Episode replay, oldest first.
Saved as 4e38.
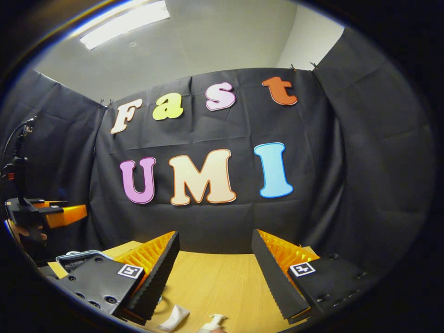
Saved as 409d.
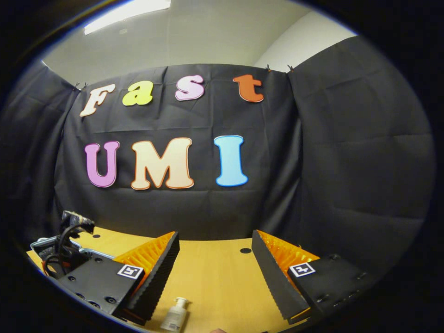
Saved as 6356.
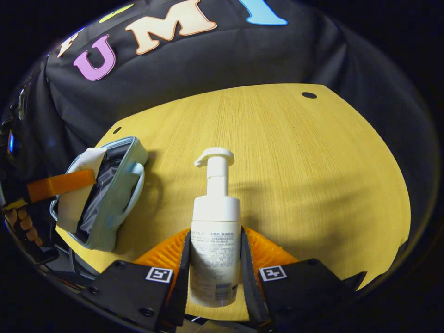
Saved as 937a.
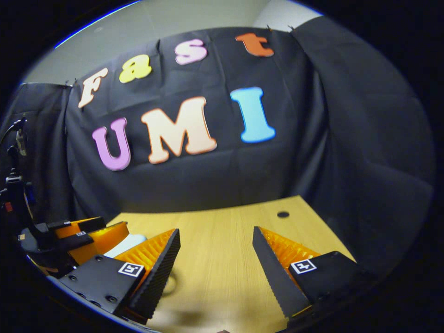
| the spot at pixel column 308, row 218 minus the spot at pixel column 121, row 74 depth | -12 centimetres |
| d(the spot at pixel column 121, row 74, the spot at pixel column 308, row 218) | 137 centimetres |
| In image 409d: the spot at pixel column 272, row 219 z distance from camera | 80 centimetres |
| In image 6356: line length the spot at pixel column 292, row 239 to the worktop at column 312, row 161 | 16 centimetres |
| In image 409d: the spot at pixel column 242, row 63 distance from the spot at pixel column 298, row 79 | 199 centimetres |
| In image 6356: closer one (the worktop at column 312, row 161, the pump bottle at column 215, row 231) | the pump bottle |
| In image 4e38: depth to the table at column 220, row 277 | 43 centimetres |
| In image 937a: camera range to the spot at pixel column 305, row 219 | 50 centimetres |
